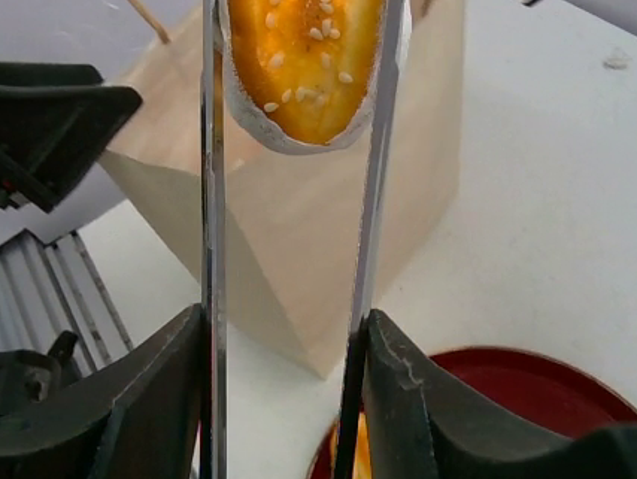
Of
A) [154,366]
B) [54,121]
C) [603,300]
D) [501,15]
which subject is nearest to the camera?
[154,366]

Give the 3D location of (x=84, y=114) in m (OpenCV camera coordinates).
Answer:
(-0.130, -0.069, 0.323)

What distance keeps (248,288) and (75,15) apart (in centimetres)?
39.7

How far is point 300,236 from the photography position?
40.0cm

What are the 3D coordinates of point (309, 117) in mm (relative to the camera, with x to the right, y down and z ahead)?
(-3, -38, 185)

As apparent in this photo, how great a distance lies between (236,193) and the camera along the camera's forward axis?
1.075ft

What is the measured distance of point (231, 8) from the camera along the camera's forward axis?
17.3cm

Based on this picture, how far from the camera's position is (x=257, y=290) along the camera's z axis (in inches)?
16.89

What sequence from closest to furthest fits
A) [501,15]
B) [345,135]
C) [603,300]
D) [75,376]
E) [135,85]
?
[345,135] < [135,85] < [603,300] < [75,376] < [501,15]

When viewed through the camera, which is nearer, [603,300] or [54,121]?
[54,121]

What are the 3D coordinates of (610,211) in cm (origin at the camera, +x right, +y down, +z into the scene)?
(29.5, -2.8, 59.1)

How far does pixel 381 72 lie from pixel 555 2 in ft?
2.35

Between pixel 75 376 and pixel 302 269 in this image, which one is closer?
pixel 302 269

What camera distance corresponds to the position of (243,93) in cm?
17.7

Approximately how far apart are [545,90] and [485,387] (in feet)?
1.25

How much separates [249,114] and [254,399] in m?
0.43

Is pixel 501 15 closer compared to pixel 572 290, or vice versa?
pixel 572 290

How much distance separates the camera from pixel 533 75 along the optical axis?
72.0 cm

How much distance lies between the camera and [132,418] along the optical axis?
8.6cm

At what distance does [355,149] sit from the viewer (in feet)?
1.29

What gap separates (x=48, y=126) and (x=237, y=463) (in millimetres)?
355

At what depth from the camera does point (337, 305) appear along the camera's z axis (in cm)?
50.4

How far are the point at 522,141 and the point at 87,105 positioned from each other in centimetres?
50.0
